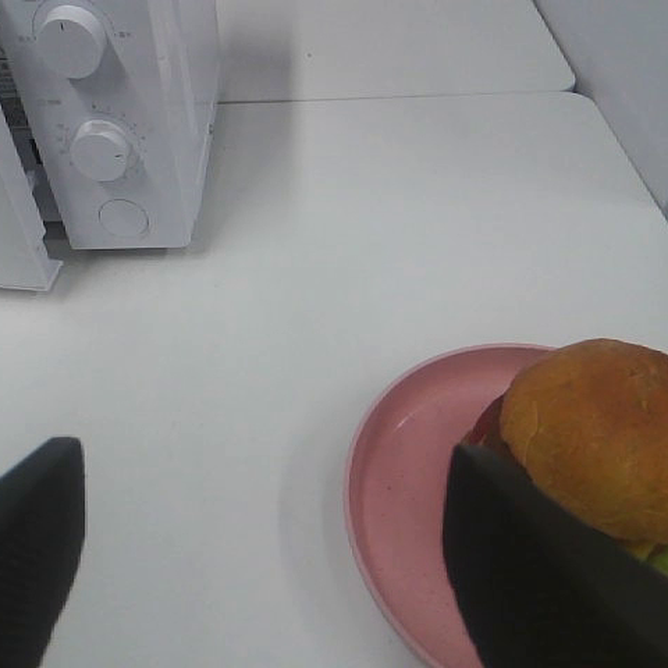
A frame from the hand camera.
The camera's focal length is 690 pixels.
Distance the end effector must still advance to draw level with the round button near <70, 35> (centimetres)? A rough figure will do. About 32 cm.
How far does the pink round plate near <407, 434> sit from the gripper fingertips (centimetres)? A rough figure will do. About 29 cm.
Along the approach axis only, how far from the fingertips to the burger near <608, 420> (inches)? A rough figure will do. About 6 in.
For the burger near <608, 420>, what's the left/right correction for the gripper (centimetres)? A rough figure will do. Right by 14 cm.
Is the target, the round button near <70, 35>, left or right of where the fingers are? Left.
